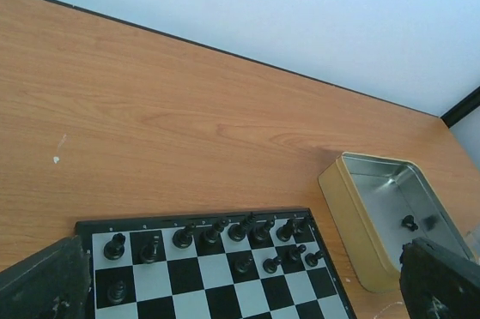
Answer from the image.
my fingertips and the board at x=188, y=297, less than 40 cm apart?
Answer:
yes
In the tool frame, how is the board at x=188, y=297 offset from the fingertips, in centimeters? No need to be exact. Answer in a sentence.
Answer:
It's 5 cm left, 19 cm down and 14 cm forward in the gripper's frame.
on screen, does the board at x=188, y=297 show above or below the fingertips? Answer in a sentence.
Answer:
The board at x=188, y=297 appears below the fingertips in the 2D image.
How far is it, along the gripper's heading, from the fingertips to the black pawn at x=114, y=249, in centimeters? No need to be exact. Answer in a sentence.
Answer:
Along the tool axis, the black pawn at x=114, y=249 sits beyond the tool tip by 15 cm.
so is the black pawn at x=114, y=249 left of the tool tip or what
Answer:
yes
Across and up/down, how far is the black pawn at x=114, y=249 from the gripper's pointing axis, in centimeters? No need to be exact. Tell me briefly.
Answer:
Go 11 cm left and 14 cm down.
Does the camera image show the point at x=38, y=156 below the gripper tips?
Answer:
No.
